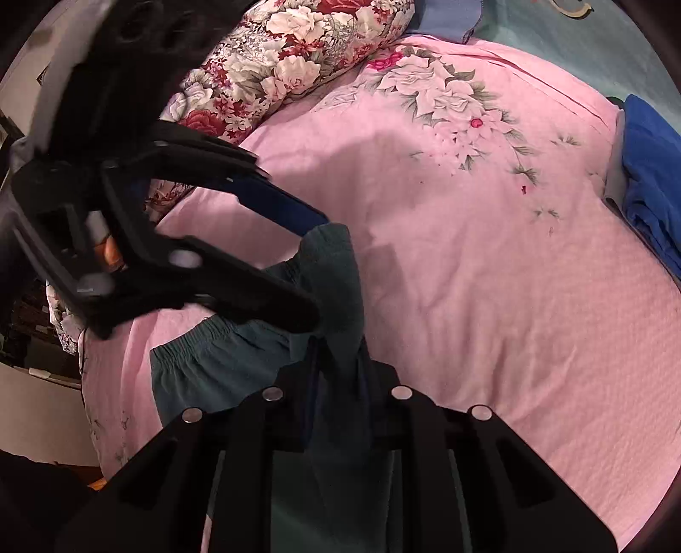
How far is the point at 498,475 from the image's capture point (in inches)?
1.63

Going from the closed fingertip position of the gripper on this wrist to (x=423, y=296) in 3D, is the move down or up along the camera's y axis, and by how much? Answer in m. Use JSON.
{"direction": "up", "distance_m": 0.026}

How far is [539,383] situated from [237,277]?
17.1 centimetres

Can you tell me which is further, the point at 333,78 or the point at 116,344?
the point at 333,78

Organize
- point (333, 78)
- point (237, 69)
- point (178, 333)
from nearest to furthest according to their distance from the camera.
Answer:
point (178, 333), point (237, 69), point (333, 78)

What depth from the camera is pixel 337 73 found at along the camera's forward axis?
308 millimetres

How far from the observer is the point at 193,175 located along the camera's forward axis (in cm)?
10.3

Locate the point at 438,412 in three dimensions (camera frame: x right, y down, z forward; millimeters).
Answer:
(30, 39, 66)

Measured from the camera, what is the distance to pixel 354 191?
207 millimetres

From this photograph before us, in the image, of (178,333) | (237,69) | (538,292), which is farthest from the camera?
(237,69)

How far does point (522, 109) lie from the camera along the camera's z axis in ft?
0.62

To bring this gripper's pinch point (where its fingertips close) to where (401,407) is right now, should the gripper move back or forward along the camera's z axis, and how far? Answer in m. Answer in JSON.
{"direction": "back", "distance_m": 0.057}

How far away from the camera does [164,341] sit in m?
0.21

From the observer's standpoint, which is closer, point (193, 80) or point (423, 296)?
point (423, 296)

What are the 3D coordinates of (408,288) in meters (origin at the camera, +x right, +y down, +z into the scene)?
(0.046, 0.005, 0.165)

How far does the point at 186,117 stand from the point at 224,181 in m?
0.25

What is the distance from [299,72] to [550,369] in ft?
1.38

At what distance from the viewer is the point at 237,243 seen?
0.23 m

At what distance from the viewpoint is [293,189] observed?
229mm

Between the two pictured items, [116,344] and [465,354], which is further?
[116,344]

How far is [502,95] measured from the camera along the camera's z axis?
20.4 centimetres

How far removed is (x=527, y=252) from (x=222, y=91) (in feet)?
1.21

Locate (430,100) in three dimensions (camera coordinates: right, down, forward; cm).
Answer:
(10.4, -20.1, 22.9)

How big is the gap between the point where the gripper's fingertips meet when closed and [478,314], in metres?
0.09

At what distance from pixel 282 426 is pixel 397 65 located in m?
0.42

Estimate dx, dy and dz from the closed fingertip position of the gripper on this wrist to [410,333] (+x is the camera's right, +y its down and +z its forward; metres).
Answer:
(0.043, -0.004, 0.024)

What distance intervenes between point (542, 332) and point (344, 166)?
208 millimetres
